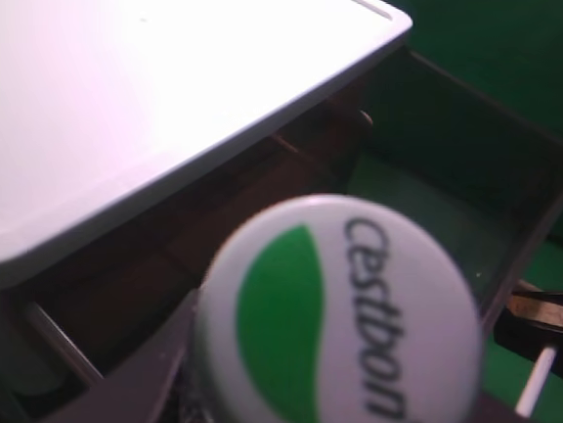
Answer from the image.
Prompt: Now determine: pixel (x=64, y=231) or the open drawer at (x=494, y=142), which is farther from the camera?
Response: the open drawer at (x=494, y=142)

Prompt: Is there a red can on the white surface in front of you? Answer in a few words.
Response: No, there isn't one

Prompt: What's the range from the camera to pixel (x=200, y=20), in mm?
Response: approx. 312 millimeters

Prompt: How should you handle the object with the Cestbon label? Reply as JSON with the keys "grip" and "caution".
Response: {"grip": "close gently around the sides, keeping it steady", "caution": "avoid squeezing hard or twisting the cap"}

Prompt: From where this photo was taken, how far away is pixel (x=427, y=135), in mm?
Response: approx. 404 millimeters

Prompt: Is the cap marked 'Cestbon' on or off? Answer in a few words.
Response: On, it looks closed

